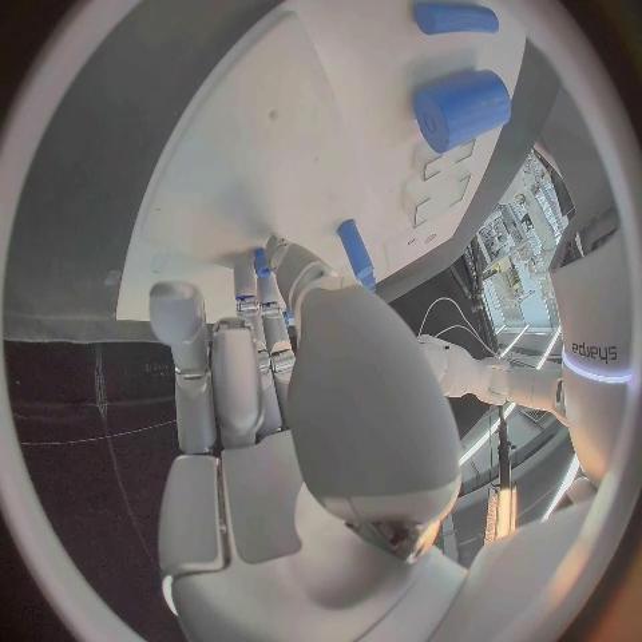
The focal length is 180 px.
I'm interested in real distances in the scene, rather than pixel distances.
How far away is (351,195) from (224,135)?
102 mm

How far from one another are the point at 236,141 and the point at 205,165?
0.019 metres

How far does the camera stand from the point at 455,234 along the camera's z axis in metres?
0.316

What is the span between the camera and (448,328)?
2.204 ft

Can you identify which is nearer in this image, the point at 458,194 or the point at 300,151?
the point at 300,151

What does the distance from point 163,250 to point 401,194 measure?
0.684ft

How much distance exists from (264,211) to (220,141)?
0.175 ft

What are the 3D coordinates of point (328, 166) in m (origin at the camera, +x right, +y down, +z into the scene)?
(0.009, -0.081, 0.103)

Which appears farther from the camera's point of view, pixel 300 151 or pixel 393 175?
pixel 393 175

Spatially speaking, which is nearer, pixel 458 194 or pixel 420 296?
pixel 458 194

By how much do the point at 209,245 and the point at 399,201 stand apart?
0.177 m

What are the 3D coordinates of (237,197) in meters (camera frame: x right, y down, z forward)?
(-0.048, -0.062, 0.097)

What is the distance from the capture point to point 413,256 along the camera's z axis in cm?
31.3

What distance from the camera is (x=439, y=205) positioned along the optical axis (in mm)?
147

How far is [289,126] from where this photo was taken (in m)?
0.073

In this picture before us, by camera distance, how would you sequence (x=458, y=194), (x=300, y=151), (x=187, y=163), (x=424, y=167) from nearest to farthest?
(x=187, y=163) → (x=300, y=151) → (x=424, y=167) → (x=458, y=194)

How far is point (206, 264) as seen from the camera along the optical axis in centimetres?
13.4

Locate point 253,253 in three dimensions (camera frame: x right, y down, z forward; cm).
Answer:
(-5.3, -4.7, 14.8)

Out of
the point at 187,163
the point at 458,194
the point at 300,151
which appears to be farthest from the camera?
the point at 458,194

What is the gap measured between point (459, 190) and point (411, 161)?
74 millimetres

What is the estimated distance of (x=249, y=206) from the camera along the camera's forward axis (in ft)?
0.351

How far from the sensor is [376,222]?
0.178 meters

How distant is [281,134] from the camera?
0.075m
